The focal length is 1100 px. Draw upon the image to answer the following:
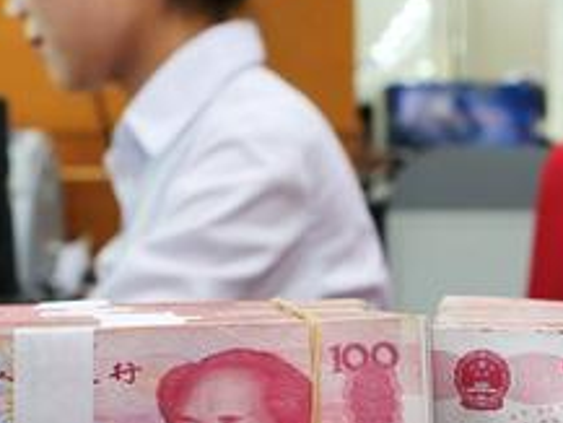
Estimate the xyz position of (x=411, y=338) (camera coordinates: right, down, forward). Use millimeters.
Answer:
(53, 52, 448)

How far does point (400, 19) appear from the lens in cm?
631

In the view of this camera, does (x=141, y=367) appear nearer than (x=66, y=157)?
Yes

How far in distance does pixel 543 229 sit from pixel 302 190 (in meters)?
0.42

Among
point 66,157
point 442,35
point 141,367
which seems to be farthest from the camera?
point 442,35

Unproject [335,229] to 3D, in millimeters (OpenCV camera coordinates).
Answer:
(59, 20, 1195)

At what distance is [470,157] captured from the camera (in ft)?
9.76

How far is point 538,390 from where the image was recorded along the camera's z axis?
1.48 feet

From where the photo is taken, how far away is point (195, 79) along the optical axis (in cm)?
125

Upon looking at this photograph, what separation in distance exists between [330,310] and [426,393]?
6 centimetres

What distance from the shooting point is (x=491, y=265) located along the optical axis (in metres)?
2.95

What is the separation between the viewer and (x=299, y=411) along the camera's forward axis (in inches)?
17.5

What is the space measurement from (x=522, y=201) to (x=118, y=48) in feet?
6.08

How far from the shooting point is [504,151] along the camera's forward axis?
2979 mm

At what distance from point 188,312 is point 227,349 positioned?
0.04 meters

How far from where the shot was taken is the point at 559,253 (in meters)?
1.34

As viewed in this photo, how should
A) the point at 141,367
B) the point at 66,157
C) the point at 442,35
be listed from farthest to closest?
the point at 442,35
the point at 66,157
the point at 141,367

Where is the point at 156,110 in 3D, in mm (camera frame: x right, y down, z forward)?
(-143, -116, 1257)

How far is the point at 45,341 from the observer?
1.43 feet

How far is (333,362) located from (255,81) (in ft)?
2.71

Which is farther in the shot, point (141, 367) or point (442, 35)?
point (442, 35)

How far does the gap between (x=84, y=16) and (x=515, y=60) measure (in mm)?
5899
